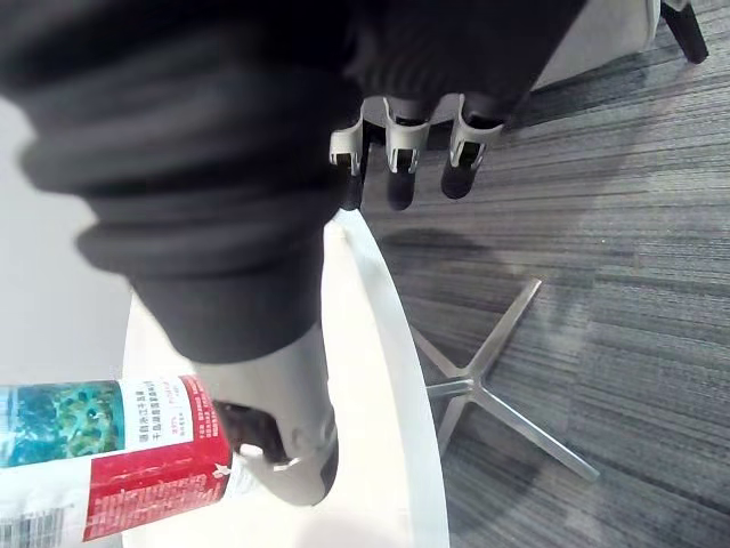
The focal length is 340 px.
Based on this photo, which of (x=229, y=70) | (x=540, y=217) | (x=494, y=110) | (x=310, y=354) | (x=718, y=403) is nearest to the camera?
(x=229, y=70)

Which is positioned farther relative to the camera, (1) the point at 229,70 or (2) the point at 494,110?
(2) the point at 494,110

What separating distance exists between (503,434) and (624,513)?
204 mm

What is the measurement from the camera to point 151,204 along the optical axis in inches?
1.82

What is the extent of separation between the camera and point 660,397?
514 millimetres

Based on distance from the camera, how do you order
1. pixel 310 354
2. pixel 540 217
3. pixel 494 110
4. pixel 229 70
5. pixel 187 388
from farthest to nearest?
pixel 540 217
pixel 187 388
pixel 494 110
pixel 310 354
pixel 229 70

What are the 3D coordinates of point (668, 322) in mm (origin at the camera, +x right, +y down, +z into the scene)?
(475, 55, 520)

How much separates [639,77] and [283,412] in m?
0.819

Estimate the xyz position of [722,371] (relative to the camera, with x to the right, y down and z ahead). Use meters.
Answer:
(0.509, 0.118, 0.468)

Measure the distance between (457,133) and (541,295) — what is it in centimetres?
60.7

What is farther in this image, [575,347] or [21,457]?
[575,347]

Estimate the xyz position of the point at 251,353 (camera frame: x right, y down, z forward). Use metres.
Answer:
(-0.018, 0.012, 0.060)

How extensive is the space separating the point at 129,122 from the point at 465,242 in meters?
0.810

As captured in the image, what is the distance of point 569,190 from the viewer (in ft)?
2.128

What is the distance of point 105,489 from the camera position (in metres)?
0.144

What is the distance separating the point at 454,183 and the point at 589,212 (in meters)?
0.586

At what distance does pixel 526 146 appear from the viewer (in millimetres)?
723

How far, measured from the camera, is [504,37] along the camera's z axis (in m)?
0.056

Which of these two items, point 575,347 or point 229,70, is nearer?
point 229,70

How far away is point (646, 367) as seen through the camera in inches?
20.97

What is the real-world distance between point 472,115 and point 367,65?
8.5 centimetres

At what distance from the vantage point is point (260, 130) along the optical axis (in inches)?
1.69

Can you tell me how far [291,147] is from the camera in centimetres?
4.7
